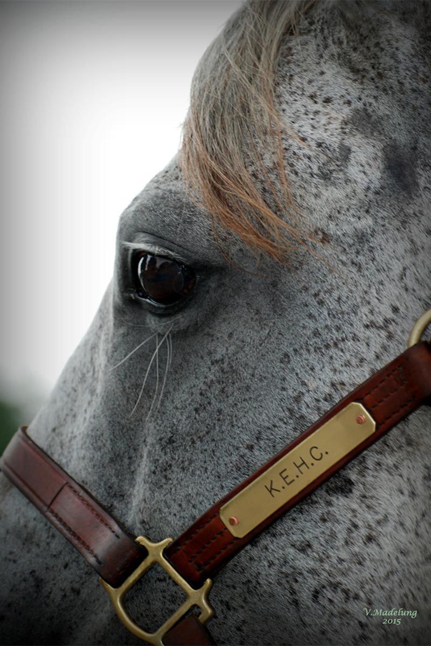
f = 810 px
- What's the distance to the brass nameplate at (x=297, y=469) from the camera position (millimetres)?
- 482 millimetres
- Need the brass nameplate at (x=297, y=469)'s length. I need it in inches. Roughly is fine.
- 4 inches
